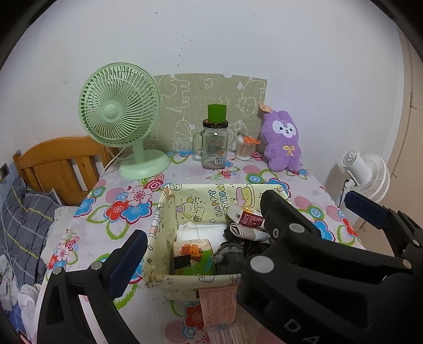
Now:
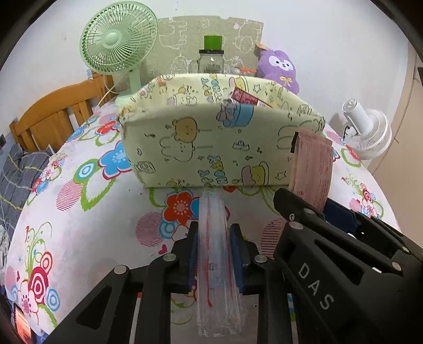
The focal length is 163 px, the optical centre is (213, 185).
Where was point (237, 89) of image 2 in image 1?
[244, 213]
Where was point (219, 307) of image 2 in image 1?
out of view
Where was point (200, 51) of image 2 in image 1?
[204, 124]
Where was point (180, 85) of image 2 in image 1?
[188, 196]
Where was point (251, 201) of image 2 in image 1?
hidden
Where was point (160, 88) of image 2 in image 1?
[169, 201]
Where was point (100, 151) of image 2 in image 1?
[114, 246]
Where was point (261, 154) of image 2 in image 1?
hidden
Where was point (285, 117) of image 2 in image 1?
hidden
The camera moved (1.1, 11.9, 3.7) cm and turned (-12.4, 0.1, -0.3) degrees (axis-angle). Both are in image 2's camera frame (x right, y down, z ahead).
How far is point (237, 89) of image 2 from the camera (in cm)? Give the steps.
Same point in image 1: (244, 213)
Lens distortion: too large to triangulate
Depth by eye ≈ 18.8 cm
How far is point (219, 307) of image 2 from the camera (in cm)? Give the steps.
Same point in image 1: out of view, so can't triangulate
Depth by eye ≈ 6.6 cm
